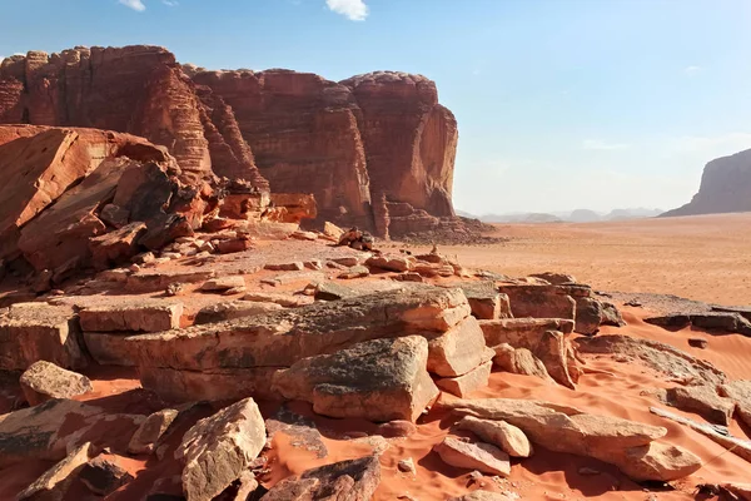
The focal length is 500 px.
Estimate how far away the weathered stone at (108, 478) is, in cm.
325.8
